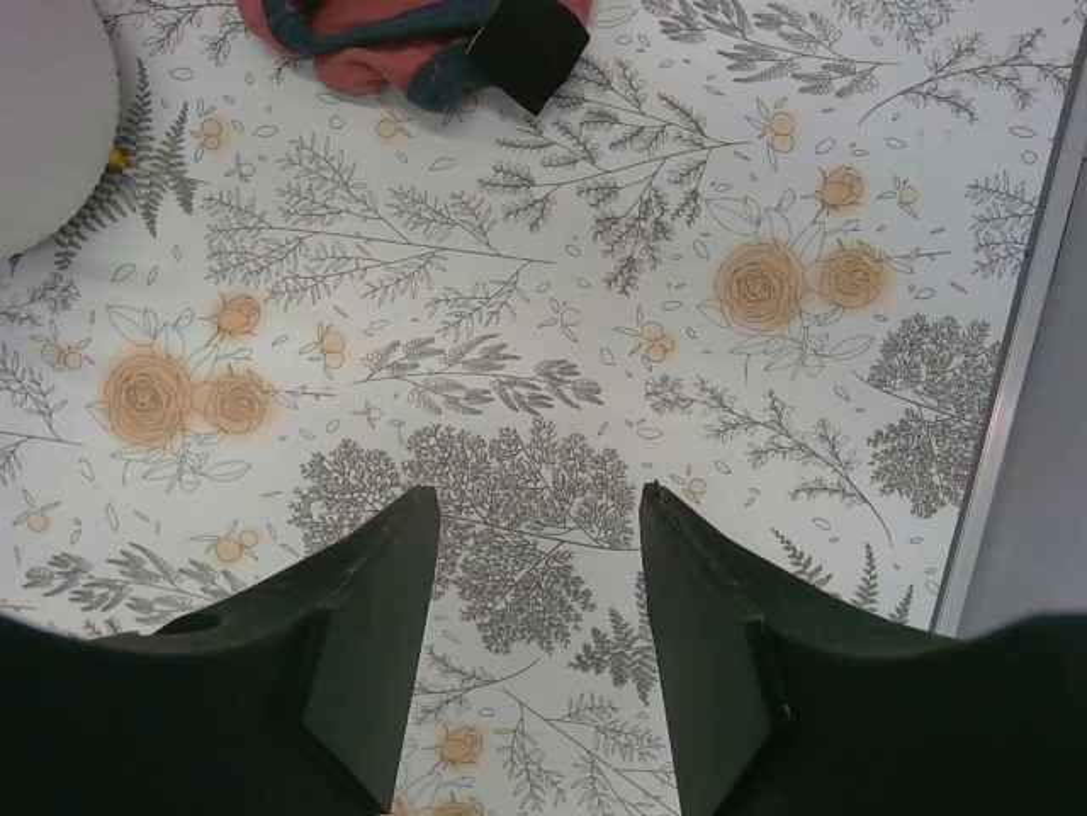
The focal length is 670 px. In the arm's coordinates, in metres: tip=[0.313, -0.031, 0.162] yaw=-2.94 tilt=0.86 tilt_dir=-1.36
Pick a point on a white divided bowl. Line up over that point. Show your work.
White divided bowl: at (58, 68)
Going straight down, the gripper lands at: (545, 454)
Offset right in the picture ≈ -0.174 m
Offset up in the picture ≈ 0.143 m
Picture right, in the arm's axes = (cos(yaw), sin(yaw)) = (cos(-2.94), sin(-2.94)) = (-0.980, -0.200)
Picture up, in the arm's axes = (-sin(yaw), cos(yaw)) = (0.200, -0.980)
Move = offset right · picture right + offset up · picture up = -0.174 · (-0.980, -0.200) + 0.143 · (0.200, -0.980) = (0.199, -0.105) m
Target = tip + move = (0.313, -0.031) + (0.199, -0.105) = (0.512, -0.136) m
Length of the move = √(0.199² + (-0.105)²) = 0.225 m
Lined up before the move (within 0.02 m)? 0.225 ≥ 0.02, so no
